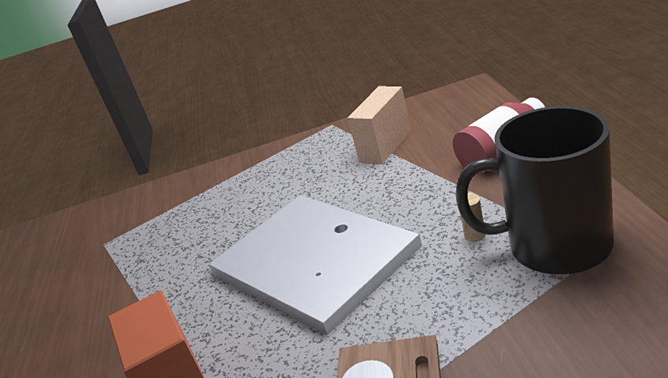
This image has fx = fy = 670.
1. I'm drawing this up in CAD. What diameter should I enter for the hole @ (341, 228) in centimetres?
1.4
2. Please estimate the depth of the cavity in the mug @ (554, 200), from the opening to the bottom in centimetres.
10.3
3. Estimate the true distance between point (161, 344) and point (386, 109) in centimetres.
37.8
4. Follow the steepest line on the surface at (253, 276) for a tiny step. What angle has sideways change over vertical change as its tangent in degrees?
90
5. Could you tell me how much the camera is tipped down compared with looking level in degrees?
31
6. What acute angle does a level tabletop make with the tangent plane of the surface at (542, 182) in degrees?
90
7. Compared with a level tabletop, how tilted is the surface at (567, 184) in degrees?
90
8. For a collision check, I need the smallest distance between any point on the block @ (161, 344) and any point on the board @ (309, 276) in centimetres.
7.1
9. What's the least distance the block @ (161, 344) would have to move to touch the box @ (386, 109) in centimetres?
29.6
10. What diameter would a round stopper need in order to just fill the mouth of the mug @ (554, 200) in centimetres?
7.6
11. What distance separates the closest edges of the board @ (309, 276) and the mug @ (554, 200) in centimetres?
5.4
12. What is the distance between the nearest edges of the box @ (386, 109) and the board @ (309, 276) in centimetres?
9.1
